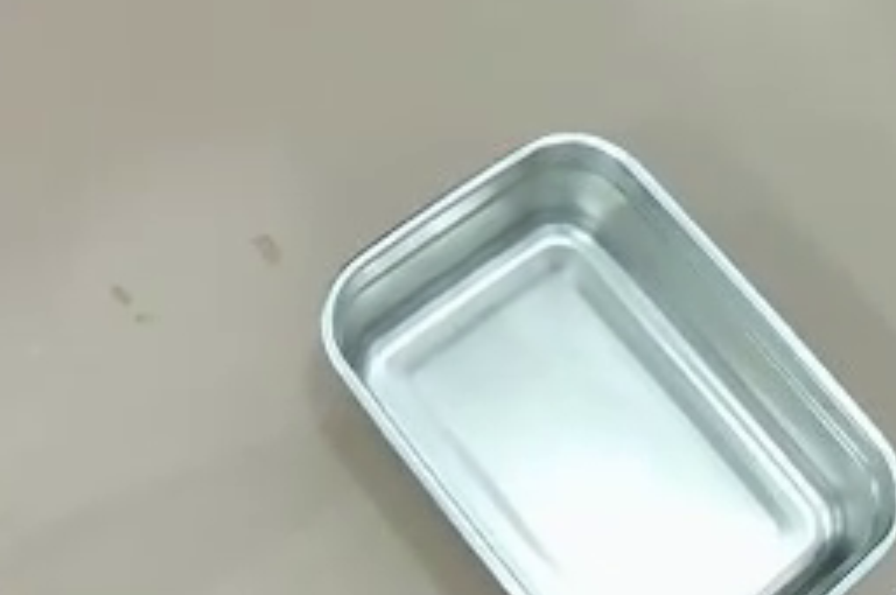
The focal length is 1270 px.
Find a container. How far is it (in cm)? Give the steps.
Location: (614, 418)
Opposite edges: (467, 539), (755, 295)
Apparent size = sqrt((755 - 467)^2 + (539 - 295)^2) = 377 px
True size: about 12.9 cm
Depth = focal length * true size / apparent size = 1270 * 12.9 / 377 = 43.5 cm
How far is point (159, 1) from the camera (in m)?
0.523
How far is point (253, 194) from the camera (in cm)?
48.8
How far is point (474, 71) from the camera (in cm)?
51.4
